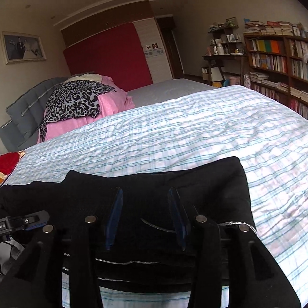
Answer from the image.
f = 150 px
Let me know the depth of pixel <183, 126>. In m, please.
~0.45 m
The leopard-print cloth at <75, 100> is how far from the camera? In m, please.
~0.92 m
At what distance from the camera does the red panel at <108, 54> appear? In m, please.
~2.76 m
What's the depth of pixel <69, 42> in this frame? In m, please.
~2.49 m
